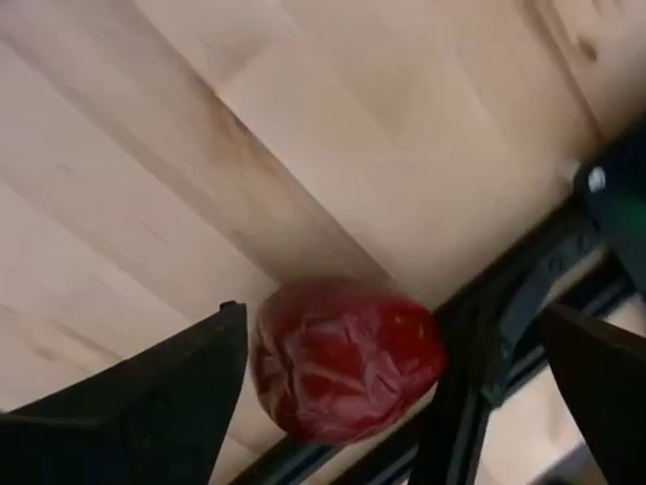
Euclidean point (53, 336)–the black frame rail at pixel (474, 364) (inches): 8.2
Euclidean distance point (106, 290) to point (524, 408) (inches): 10.2
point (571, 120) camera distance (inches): 8.6
